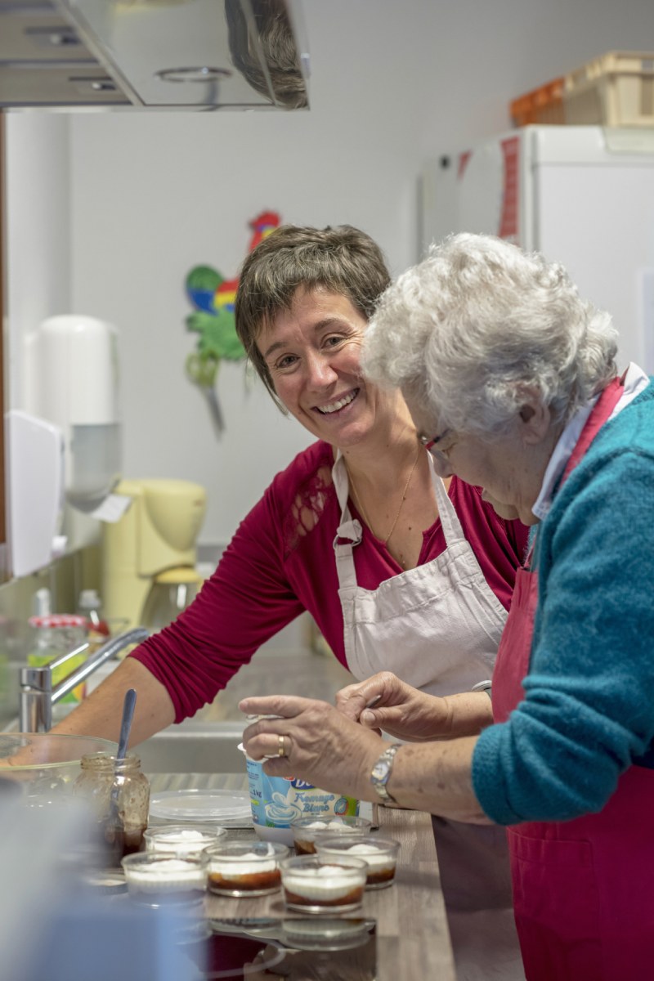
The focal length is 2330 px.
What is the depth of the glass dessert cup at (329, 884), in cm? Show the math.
Opposite edges: (281, 884), (366, 884)
Actual size ≈ 8.0 cm
Size in the image = 366 − 281 = 85 px
Depth = focal length × actual size ÷ size in the image = 2330 × 8.0 ÷ 85 = 219.3 cm
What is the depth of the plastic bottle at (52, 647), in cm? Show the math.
Opposite edges: (67, 614), (62, 705)
Actual size ≈ 15.0 cm
Size in the image = √((67 − 62)² + (705 − 614)²) = 91 px
Depth = focal length × actual size ÷ size in the image = 2330 × 15.0 ÷ 91 = 384.1 cm
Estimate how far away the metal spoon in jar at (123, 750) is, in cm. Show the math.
Opposite edges: (130, 689), (114, 826)
Actual size ≈ 14.7 cm
Size in the image = √((130 − 114)² + (826 − 689)²) = 138 px
Depth = focal length × actual size ÷ size in the image = 2330 × 14.7 ÷ 138 = 248.2 cm
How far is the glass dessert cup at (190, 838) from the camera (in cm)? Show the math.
Opposite edges: (144, 835), (226, 835)
Actual size ≈ 8.4 cm
Size in the image = 226 − 144 = 82 px
Depth = focal length × actual size ÷ size in the image = 2330 × 8.4 ÷ 82 = 238.7 cm
